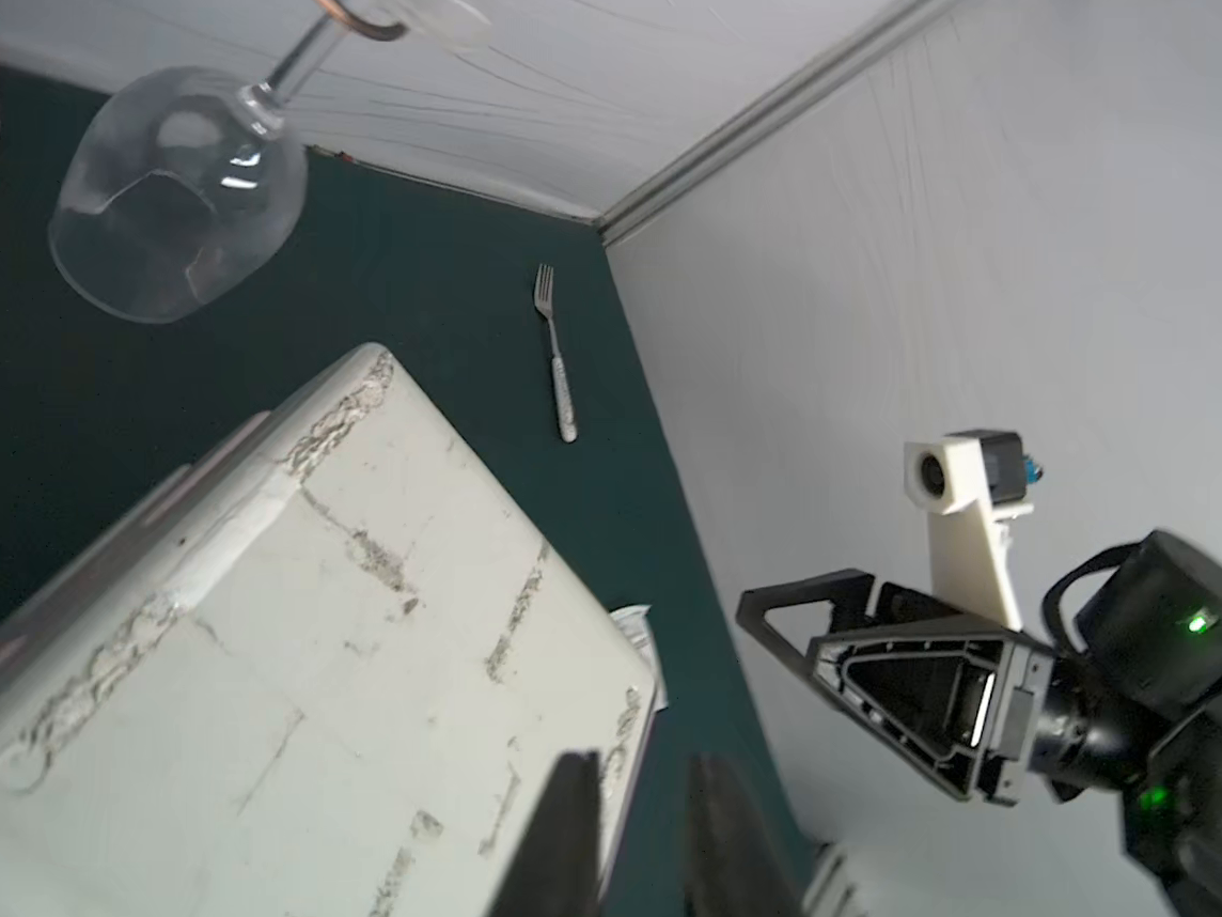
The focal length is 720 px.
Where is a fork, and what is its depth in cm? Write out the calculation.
Pixel: (542, 291)
Opposite edges: (540, 265), (566, 442)
Size in pixels = √((566 - 540)² + (442 - 265)²) = 179 px
Physical size ≈ 17.6 cm
Depth = focal length × physical size / size in pixels = 720 × 17.6 / 179 = 70.8 cm
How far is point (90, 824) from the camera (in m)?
0.162
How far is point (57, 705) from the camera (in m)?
0.164
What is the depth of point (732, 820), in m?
0.080
